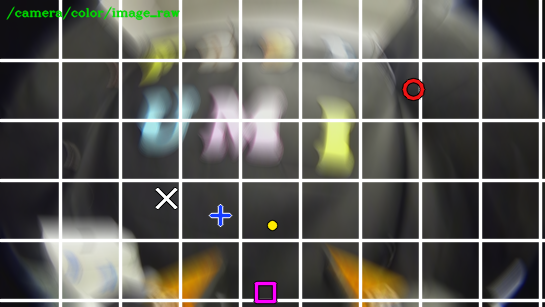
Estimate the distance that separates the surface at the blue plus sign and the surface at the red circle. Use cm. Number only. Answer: 113.9
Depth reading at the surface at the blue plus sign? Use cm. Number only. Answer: 73.0
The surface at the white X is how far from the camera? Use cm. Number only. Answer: 76.2
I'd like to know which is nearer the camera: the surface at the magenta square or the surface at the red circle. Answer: surface at the magenta square
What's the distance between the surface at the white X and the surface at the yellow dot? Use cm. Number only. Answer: 49.8
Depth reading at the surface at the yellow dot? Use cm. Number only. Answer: 71.1
